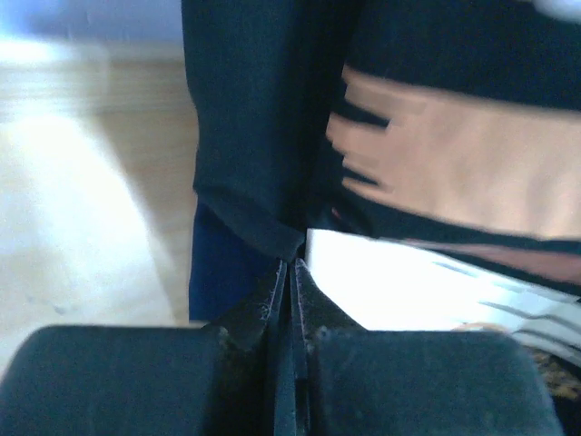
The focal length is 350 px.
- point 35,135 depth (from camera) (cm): 20.4
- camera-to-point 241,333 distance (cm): 7.4
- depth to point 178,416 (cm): 2.9
